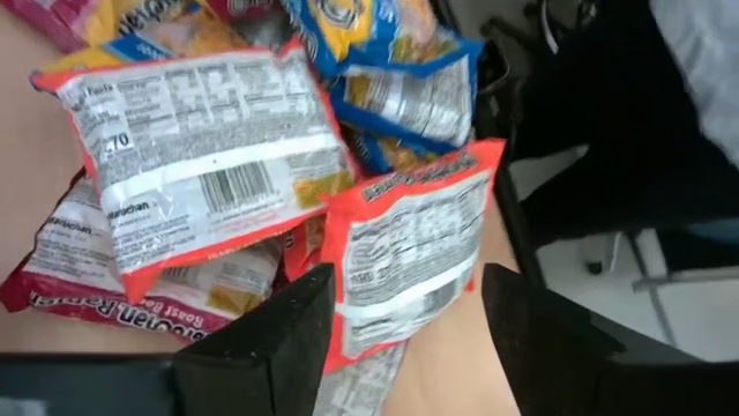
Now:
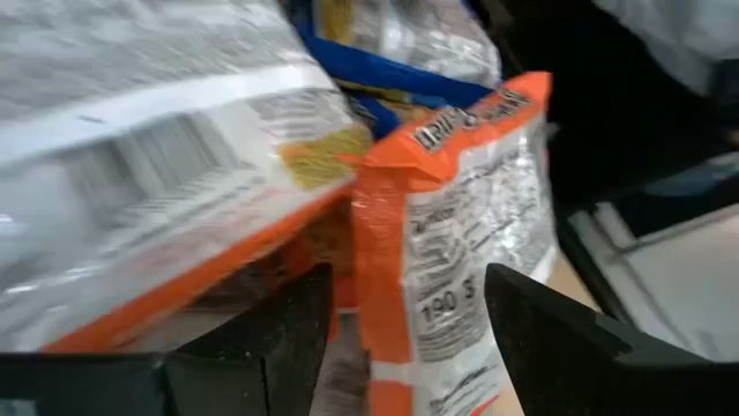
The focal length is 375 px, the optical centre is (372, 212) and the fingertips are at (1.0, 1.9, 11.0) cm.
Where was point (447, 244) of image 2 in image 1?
[371, 247]
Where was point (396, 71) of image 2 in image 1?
[390, 129]
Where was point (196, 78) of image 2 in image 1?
[263, 143]
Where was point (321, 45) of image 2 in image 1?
[345, 107]
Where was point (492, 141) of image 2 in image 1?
[424, 194]
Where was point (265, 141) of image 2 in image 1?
[288, 180]
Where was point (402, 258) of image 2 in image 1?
[344, 251]
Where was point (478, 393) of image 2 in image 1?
[383, 332]
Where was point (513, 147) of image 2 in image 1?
[439, 200]
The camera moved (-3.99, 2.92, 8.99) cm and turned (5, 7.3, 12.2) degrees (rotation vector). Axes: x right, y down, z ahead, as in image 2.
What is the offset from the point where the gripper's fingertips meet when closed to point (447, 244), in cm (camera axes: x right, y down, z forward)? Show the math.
Match in image 1: (371, 247)
Lens distortion: small
Corrected for the turn = (371, 247) rotated by (-5, -7.3, -12.2) degrees = (334, 285)
Disparity in x = 334 - 447 = -113 px
Pixels from centre = 334 - 372 = -38 px
Depth = (focal length × move right - pixels from centre × move ahead) / disparity = (375 × (-3.99) - (-38) × 8.99) / (-113) = (-1496.25 - (-341.62)) / (-113) = -1154.63 / (-113) = 10.2 cm
Right of the camera = (x - centre x) × depth / focal length = (447 - 372) × 10.2 / 375 = 2.0 cm
Down from the camera = (y - centre y) × depth / focal length = (244 - 212) × 10.2 / 375 = 0.9 cm
From the fingertips = (right, down, depth) - fingertips = (2.0, 0.9, 10.2) - (1.0, 1.9, 11.0) = (1.0, -1.0, -0.8) cm
Between the fingers? maybe
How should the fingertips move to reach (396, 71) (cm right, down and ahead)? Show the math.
Match in image 1: (390, 129)
Lens distortion: small
Corrected for the turn = (390, 129) rotated by (-5, -7.3, -12.2) degrees = (328, 165)
Disparity in y = 165 - 71 = 94 px
Pixels from centre = 165 - 212 = -47 px
Depth = (focal length × move down - pixels from centre × move ahead) / disparity = (375 × 2.92 - (-47) × 8.99) / 94 = (1095 - (-422.53)) / 94 = 1517.53 / 94 = 16.1 cm
Right of the camera = (x - centre x) × depth / focal length = (396 - 372) × 16.1 / 375 = 1.0 cm
Down from the camera = (y - centre y) × depth / focal length = (71 - 212) × 16.1 / 375 = -6.1 cm
From the fingertips = (right, down, depth) - fingertips = (1.0, -6.1, 16.1) - (1.0, 1.9, 11.0) = (0.0, -8.0, 5.1) cm
Between the fingers? no
